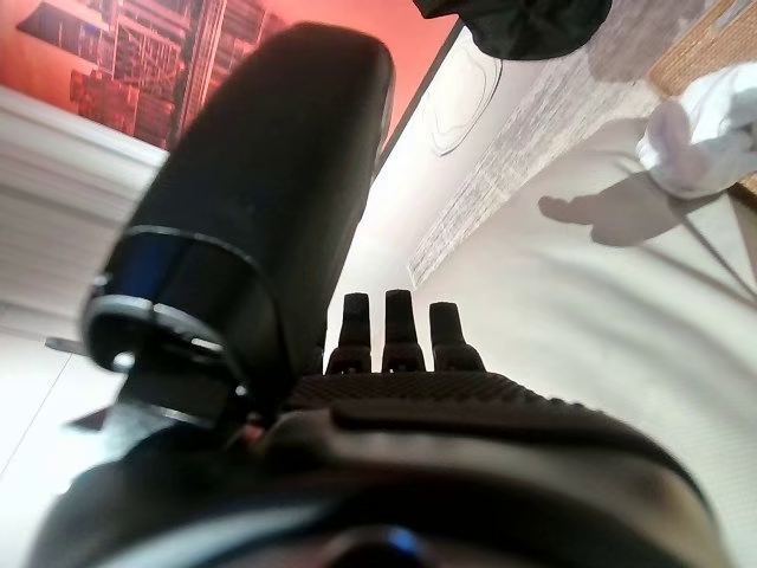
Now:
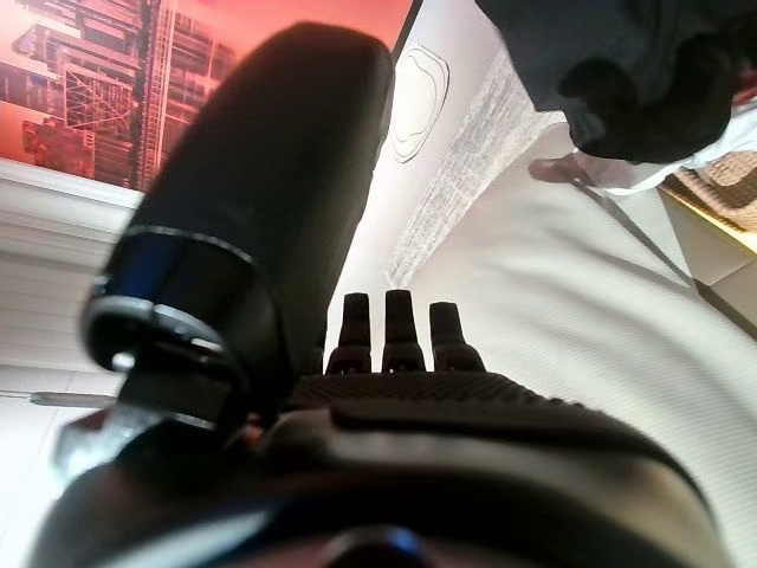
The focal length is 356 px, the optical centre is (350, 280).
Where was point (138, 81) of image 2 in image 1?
[188, 42]
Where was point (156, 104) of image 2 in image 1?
[202, 69]
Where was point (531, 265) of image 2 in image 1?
[576, 257]
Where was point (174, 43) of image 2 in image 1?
[227, 8]
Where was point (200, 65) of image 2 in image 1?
[250, 33]
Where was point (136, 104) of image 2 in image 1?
[183, 66]
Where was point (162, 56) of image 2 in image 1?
[214, 20]
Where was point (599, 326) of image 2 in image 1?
[646, 328]
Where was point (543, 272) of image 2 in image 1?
[589, 266]
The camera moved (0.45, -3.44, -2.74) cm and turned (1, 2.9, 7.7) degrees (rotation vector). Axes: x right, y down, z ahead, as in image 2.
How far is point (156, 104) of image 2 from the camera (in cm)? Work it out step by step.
Same point in image 1: (202, 69)
Lens distortion: small
Corrected for the turn = (202, 69) rotated by (-1, -2.9, -7.7) degrees = (155, 95)
Disparity in y = 95 - 104 = -9 px, too small to triangulate
Estimated depth: about 182.2 cm
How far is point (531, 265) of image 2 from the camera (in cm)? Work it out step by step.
Same point in image 1: (576, 257)
Lens distortion: small
Corrected for the turn = (576, 257) rotated by (-1, -2.9, -7.7) degrees = (547, 236)
Disparity in y = 236 - 265 = -29 px
Pixels from centre = 236 - 280 = -44 px
Depth = (focal length * move down - pixels from centre * move ahead) / disparity = (356 * (-3.44) - (-44) * (-2.74)) / (-29) = (-1224.64 - 120.56) / (-29) = -1345.2 / (-29) = 46.4 cm
